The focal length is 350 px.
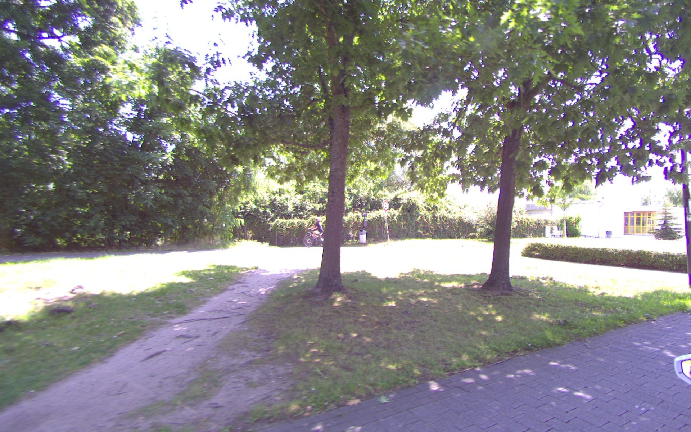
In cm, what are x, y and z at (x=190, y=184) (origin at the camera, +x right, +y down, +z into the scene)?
(-687, -141, 1541)

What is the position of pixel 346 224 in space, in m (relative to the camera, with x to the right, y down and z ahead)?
(-0.12, 0.34, 21.62)

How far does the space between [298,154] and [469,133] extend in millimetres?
4674

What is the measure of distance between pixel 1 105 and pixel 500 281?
16015 mm

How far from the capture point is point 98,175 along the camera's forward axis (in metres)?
12.6

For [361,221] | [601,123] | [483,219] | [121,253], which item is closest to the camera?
[601,123]

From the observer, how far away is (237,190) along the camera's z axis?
17028 mm

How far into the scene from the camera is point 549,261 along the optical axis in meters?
12.0

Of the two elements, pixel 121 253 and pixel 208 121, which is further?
pixel 121 253

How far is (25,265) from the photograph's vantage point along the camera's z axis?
8761mm

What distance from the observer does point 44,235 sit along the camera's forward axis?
12.5m

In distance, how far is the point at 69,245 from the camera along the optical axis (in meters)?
13.4

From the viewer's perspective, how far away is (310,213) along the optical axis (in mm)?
23706

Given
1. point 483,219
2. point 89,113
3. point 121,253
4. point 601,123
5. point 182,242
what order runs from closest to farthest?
point 601,123, point 121,253, point 89,113, point 182,242, point 483,219

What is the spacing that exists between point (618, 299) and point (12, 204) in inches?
687

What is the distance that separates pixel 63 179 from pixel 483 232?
22.2 metres

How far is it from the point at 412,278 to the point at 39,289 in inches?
291

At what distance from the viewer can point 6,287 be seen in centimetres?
640

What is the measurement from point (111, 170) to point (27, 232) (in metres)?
3.38

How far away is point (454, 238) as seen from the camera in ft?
73.6

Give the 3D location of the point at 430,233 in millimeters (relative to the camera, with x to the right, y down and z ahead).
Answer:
(5575, 986, 23890)

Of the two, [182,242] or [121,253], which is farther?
[182,242]

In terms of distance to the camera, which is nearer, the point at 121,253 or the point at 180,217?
the point at 121,253
